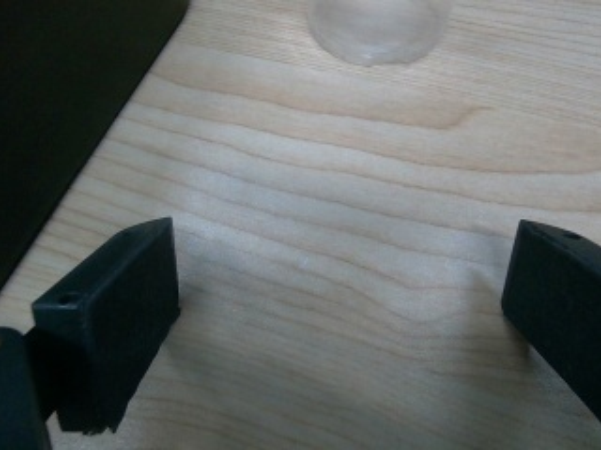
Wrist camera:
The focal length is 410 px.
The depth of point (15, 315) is 10.0 cm.
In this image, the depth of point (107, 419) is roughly 6.3 cm.
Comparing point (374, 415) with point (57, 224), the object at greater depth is point (57, 224).
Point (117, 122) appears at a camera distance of 12.8 cm.
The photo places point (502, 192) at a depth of 11.5 cm.
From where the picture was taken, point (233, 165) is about 12.0 cm away.
